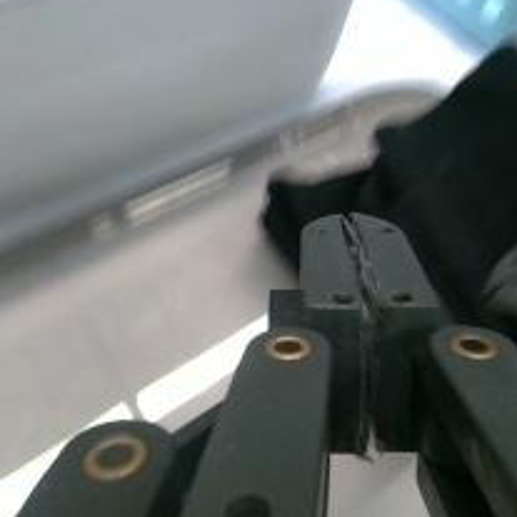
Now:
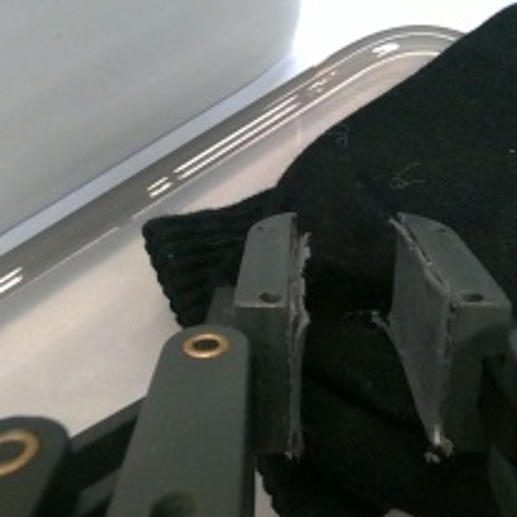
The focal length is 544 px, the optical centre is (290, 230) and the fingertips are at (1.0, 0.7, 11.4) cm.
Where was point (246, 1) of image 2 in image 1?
[305, 41]
